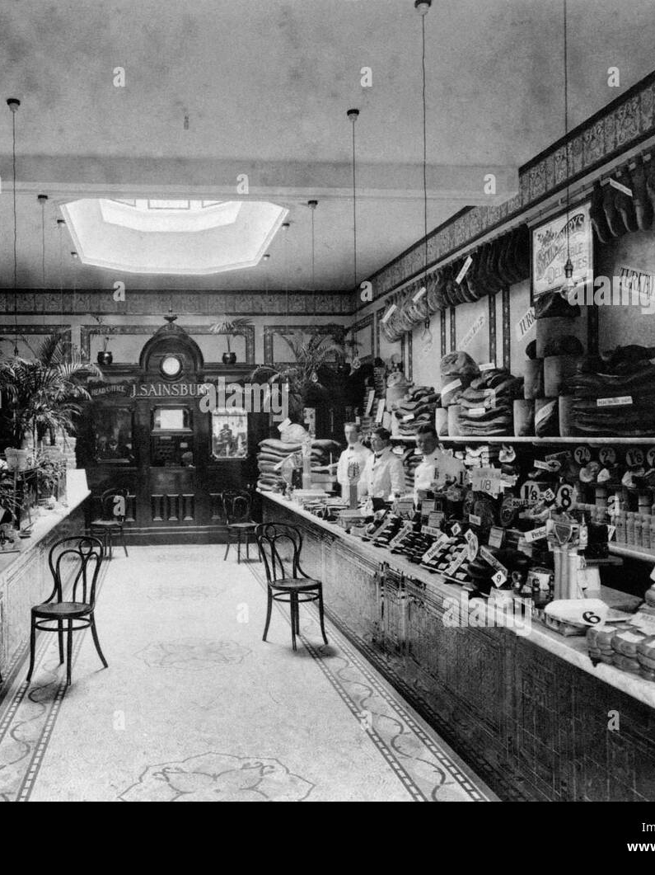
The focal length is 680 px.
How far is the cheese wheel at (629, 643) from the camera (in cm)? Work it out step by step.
Opposite edges: (612, 638), (637, 652)
Physical size ≈ 9.5 cm
Size in the image = √((637 − 612)² + (652 − 638)²) = 29 px
Distance = focal length × physical size / size in the image = 680 × 9.5 / 29 = 222.8 cm
